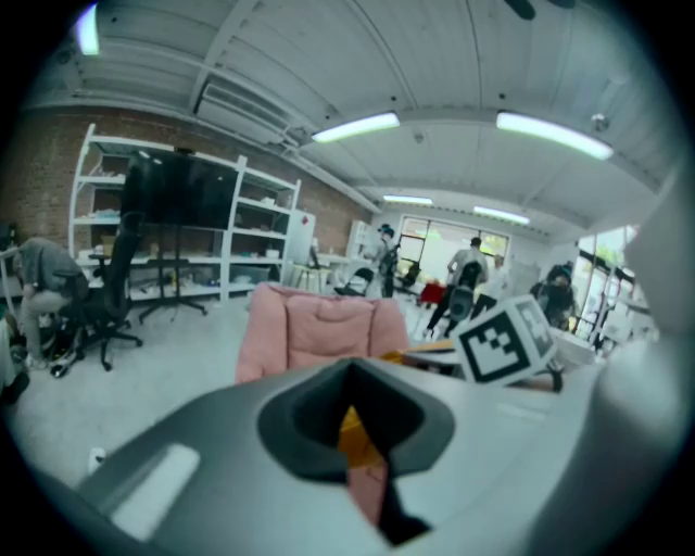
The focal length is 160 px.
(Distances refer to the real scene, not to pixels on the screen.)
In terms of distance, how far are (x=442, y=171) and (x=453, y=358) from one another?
3.500 m

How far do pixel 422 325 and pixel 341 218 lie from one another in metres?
3.422

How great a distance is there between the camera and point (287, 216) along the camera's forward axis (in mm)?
2578

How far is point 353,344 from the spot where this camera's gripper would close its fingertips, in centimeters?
57.0

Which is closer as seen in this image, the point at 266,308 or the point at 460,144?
the point at 266,308

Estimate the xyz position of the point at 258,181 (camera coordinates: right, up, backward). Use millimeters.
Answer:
(-1481, 1609, -2242)

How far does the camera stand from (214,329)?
1.406 metres

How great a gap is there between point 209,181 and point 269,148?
58.75 inches

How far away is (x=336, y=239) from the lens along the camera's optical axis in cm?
447.7

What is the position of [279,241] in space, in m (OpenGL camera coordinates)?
(-1.229, 0.675, -2.709)

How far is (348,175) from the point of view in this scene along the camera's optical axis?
368.5 cm

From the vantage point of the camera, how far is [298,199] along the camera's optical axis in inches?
124.49

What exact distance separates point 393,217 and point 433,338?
3.828 metres

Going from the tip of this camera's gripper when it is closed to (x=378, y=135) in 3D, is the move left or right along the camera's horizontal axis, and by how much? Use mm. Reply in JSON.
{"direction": "right", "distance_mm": 431}

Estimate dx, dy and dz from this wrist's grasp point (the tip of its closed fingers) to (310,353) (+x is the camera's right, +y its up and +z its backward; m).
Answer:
(-0.157, -0.226, -0.468)

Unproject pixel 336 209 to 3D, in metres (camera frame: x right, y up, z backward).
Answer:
(-0.356, 1.893, -4.141)

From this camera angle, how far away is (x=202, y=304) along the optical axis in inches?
68.17

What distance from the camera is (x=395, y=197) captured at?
3.708m

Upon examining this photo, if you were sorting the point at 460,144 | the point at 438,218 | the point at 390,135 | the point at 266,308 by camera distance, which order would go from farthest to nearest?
the point at 438,218 → the point at 390,135 → the point at 460,144 → the point at 266,308

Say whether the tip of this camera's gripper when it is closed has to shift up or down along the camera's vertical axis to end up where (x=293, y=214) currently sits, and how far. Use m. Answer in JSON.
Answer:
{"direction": "up", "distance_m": 1.166}

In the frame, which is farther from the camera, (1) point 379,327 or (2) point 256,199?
(2) point 256,199

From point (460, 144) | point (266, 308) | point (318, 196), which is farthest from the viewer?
point (318, 196)

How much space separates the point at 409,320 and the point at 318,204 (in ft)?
10.615

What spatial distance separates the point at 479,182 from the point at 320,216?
3.484 meters

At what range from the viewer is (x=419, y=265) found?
15.818 ft

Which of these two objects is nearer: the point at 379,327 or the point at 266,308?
the point at 266,308

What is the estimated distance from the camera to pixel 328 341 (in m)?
0.603
